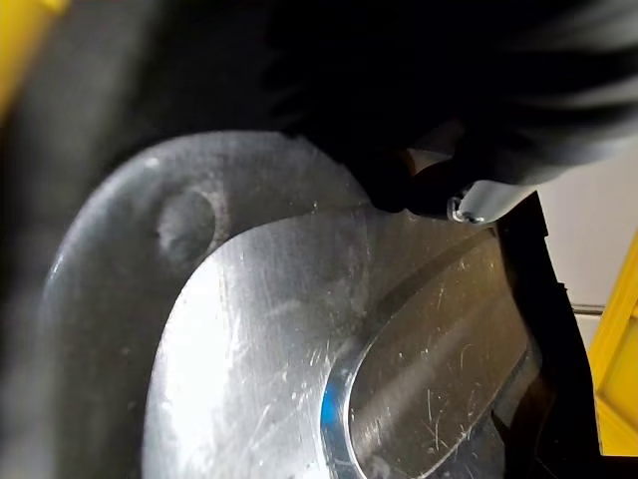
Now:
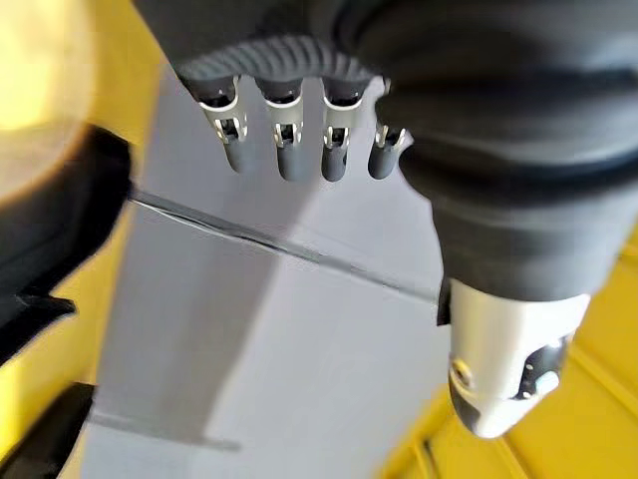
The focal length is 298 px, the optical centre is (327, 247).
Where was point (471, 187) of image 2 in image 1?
moved
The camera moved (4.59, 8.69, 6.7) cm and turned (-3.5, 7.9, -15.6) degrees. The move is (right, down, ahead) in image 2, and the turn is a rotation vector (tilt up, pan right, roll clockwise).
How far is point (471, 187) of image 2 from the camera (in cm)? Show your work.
Same point in image 1: it moved, so can't triangulate
Depth by eye ≈ 6.5 cm
